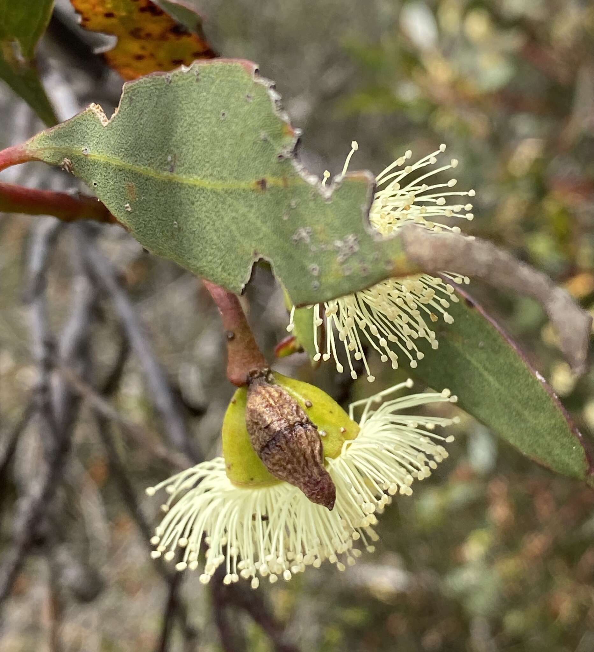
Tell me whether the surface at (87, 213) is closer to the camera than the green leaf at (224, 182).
nope

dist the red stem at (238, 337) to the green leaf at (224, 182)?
roughly 2.2 centimeters

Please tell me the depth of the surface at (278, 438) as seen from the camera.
roughly 10.3 centimeters

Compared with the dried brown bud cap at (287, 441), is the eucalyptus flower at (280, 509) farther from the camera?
yep

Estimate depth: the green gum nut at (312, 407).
roughly 10.9 centimeters

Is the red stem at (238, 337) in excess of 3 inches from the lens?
yep

